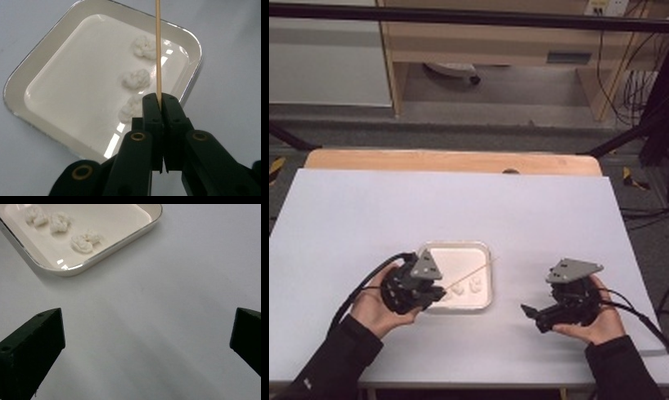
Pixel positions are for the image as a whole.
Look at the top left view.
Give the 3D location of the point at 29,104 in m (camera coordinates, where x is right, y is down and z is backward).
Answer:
(-0.098, 0.007, -0.178)

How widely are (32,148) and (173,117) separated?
14.3 cm

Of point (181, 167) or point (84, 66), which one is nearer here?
point (181, 167)

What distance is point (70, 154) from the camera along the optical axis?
160 millimetres

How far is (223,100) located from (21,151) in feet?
0.633

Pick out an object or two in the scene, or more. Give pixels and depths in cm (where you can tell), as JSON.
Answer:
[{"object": "skewer", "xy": [157, 48]}, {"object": "tray", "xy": [48, 49], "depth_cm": 19.0}]

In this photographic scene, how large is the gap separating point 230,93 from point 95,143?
135mm

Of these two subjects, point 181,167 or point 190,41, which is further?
point 190,41

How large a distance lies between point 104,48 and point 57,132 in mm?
98

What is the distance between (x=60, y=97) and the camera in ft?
0.585

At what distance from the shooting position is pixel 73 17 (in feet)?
0.659

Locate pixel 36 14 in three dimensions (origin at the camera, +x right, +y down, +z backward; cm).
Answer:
(-11.6, -10.3, -22.3)

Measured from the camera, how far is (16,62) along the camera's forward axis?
0.199m

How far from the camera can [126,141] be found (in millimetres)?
68

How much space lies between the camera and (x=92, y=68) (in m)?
0.187

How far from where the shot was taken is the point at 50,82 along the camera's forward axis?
185 millimetres

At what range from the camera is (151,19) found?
18.3 centimetres

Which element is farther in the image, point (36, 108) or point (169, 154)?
point (36, 108)
